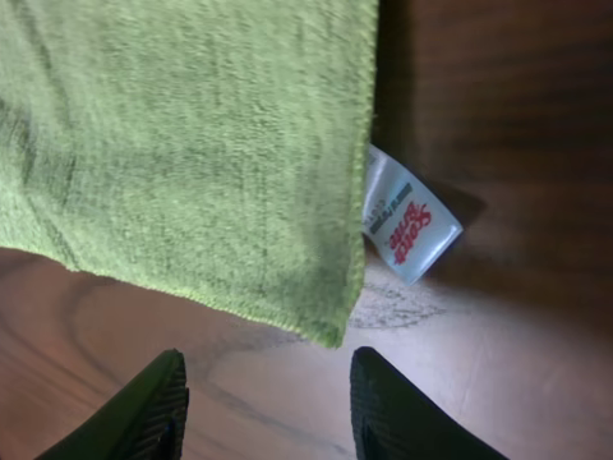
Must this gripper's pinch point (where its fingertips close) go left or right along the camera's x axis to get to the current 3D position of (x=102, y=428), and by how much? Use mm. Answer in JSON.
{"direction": "left", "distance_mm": 21}

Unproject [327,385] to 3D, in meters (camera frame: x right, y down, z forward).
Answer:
(0.007, 0.051, 0.137)

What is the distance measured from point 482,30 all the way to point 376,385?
7.8 centimetres

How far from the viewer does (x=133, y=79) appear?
0.456ft

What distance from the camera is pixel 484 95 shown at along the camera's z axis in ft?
0.318

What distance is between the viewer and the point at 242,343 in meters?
0.151

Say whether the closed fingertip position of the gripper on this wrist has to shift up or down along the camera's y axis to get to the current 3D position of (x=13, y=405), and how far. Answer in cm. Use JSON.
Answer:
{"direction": "down", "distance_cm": 9.0}

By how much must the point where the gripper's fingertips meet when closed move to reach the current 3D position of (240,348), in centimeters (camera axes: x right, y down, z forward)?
(-1.4, 0.9, 5.7)

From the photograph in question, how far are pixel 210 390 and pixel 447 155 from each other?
0.416ft

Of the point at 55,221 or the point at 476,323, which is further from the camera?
the point at 55,221

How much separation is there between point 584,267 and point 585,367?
2.4 cm

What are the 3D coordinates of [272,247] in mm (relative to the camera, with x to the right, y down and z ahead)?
(-11, 5, 129)

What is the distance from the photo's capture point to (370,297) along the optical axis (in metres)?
0.122

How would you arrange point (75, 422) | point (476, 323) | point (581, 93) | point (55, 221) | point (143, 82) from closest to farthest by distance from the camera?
1. point (581, 93)
2. point (476, 323)
3. point (143, 82)
4. point (55, 221)
5. point (75, 422)

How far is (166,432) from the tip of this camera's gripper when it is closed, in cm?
2.3

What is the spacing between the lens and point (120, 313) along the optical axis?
0.600 ft

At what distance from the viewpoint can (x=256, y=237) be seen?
0.431 feet

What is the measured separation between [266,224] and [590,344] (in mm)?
86

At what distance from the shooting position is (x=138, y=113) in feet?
0.465

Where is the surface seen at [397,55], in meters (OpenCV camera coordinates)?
(0.022, -0.042, 0.103)

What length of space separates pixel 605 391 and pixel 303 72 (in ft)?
0.343

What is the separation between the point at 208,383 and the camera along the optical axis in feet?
0.541

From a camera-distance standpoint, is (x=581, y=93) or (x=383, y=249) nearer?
(x=581, y=93)

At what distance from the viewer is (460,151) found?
102mm

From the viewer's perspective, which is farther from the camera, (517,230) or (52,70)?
(52,70)

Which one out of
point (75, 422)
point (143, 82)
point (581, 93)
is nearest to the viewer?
point (581, 93)

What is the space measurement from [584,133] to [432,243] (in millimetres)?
38
